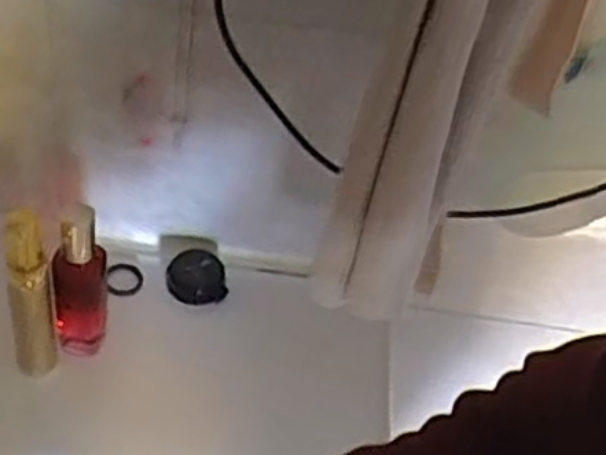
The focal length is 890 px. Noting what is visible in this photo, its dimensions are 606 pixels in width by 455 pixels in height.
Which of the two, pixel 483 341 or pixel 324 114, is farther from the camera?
pixel 483 341

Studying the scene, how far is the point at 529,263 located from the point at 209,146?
0.314 meters

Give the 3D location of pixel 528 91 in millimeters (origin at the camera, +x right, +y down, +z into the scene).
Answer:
(164, -100, 699)

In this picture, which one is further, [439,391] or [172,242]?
[439,391]

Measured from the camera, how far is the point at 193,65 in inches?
29.37

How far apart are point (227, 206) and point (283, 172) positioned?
67mm

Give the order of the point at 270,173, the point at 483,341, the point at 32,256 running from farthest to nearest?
the point at 483,341 > the point at 270,173 > the point at 32,256

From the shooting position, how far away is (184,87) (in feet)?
2.498

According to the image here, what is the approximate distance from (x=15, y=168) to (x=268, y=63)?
26.1cm

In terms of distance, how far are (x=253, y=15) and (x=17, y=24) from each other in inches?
8.03

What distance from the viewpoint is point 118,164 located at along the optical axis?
0.816m

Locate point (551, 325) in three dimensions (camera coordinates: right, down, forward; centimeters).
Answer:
(24.6, 9.9, 93.7)

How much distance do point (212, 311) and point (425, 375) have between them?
0.253 meters

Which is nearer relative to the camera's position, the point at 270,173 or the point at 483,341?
the point at 270,173

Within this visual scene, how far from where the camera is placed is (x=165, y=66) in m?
0.748

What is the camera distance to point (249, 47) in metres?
0.722

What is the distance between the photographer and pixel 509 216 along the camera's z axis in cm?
70.7

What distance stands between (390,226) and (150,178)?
263 mm

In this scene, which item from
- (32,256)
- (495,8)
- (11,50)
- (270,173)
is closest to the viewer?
(495,8)

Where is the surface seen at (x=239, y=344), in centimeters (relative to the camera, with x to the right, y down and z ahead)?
(-6.2, 11.3, 85.5)

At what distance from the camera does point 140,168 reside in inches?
32.25

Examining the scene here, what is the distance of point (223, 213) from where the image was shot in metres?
0.852

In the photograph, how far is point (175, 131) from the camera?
0.793 m
